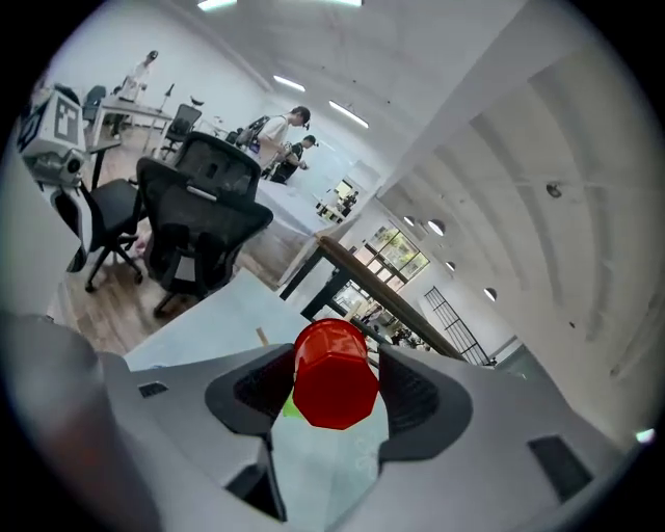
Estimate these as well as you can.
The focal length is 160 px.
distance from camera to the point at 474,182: 2.611 metres
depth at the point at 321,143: 4.076 metres
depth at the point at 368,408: 0.071 metres
